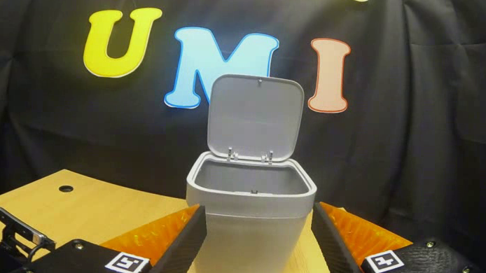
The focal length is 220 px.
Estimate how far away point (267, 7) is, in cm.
75.4
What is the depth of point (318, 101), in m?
0.789
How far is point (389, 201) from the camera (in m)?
0.835
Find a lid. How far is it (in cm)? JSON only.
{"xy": [255, 108], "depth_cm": 46.8}
